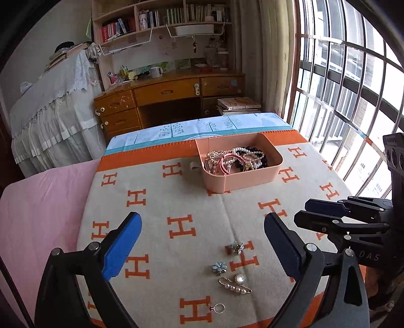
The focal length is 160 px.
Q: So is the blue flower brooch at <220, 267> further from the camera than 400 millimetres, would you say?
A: No
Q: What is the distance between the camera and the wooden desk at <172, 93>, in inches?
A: 40.0 inches
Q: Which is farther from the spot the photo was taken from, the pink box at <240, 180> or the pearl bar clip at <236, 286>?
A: The pink box
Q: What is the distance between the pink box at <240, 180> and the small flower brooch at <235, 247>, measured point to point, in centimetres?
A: 12.6 centimetres
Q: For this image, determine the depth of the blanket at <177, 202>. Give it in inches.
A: 11.7 inches
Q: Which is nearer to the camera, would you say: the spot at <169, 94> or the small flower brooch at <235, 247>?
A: The small flower brooch at <235, 247>
